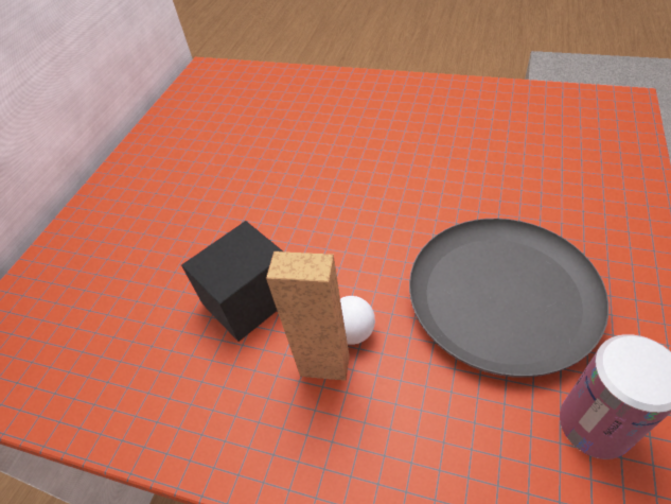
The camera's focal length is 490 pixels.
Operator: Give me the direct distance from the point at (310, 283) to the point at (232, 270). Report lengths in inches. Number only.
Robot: 7
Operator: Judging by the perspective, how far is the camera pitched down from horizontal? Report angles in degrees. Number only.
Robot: 50
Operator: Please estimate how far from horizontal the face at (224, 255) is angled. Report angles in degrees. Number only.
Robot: 0
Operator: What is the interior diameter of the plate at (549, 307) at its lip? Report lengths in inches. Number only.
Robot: 8
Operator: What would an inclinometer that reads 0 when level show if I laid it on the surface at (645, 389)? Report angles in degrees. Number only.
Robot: 0
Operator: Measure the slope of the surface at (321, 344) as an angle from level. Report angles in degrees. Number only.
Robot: 90
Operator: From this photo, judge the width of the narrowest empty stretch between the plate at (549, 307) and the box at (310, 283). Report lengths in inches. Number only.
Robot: 3
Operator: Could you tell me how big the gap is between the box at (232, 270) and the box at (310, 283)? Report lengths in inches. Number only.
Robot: 3
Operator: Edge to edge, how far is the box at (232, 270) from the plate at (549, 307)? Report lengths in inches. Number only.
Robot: 5
